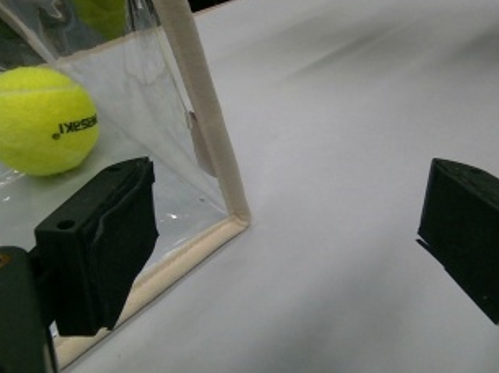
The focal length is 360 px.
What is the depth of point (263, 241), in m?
0.176
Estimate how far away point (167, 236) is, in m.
0.184
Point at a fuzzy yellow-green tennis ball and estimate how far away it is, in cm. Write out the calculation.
Pixel: (35, 111)
Opposite edges: (13, 166), (59, 74)
Span in the image = √((59 - 13)² + (166 - 74)²) = 103 px
Physical span ≈ 6.2 cm
Distance = focal length · physical span / span in the image = 360 · 6.2 / 103 = 21.7 cm
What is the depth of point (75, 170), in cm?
23.8
